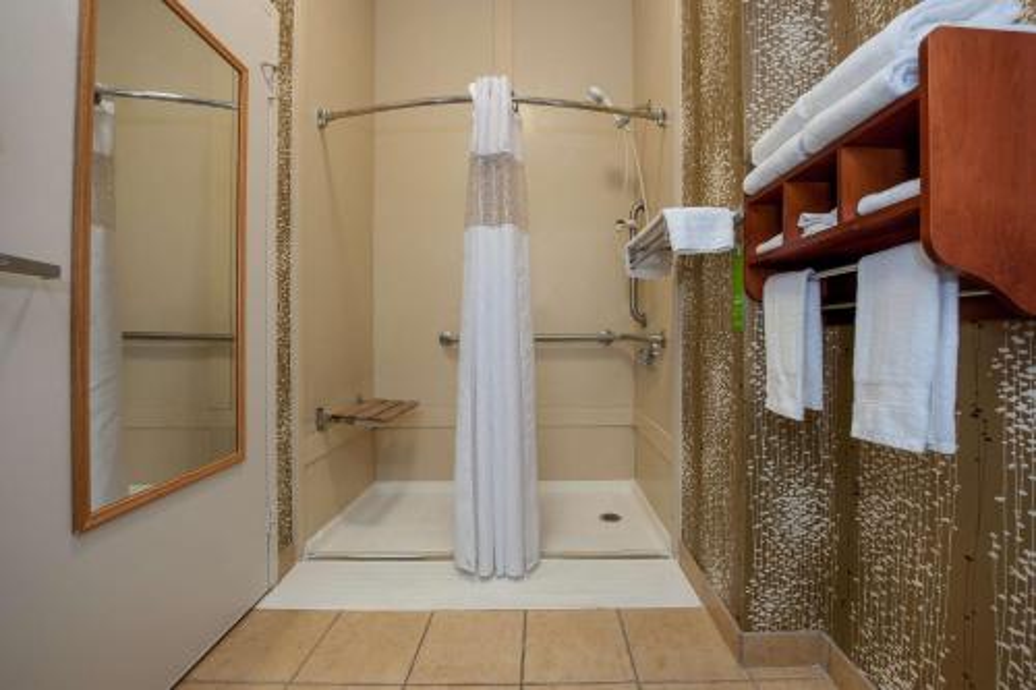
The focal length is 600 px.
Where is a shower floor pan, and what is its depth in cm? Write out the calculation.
Location: (432, 523)
Endpoints: (307, 543), (659, 523)
Span in pixels = sqrt((659 - 307)**2 + (543 - 523)**2) = 353 px
Real span ~ 151.9 cm
Depth = focal length * real span / span in pixels = 600 * 151.9 / 353 = 258.2 cm
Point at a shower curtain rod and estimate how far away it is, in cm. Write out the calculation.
Location: (521, 100)
Endpoints: (318, 108), (662, 108)
Span in pixels = 662 - 318 = 344 px
Real span ~ 136.3 cm
Depth = focal length * real span / span in pixels = 600 * 136.3 / 344 = 237.7 cm
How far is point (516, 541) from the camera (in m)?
2.08
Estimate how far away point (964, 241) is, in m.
1.01
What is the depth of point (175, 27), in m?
1.62
